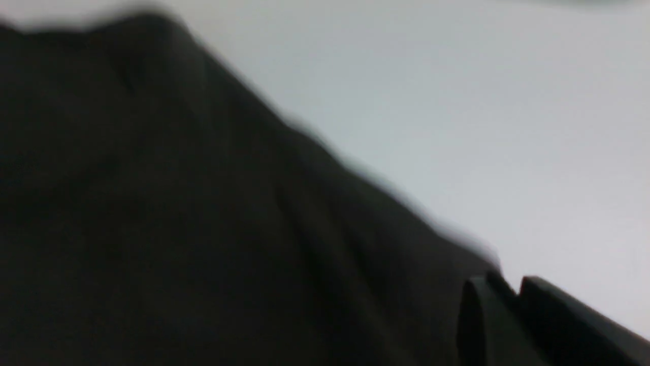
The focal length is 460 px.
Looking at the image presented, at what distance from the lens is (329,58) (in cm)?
26.8

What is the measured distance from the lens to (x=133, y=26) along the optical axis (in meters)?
0.268

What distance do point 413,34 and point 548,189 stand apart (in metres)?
0.118

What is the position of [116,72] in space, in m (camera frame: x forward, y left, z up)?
(0.268, 0.126, 0.069)

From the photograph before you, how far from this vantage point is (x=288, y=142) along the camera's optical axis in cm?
26.5

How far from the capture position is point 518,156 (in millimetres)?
264

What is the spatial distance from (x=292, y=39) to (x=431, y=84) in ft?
0.278

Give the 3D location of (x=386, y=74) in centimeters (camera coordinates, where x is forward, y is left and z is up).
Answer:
(26.7, -3.0, 6.8)

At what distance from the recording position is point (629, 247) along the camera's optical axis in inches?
10.27

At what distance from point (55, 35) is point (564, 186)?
11.99 inches

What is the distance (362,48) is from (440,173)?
0.280 ft

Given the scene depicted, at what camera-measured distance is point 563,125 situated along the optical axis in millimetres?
265

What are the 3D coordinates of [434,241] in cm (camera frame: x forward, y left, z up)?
(26.1, -5.7, -2.8)

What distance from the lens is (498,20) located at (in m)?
0.270

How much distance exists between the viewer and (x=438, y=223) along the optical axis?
262 millimetres

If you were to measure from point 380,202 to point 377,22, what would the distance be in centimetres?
10.5

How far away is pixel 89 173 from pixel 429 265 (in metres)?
0.196

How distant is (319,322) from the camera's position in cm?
25.9
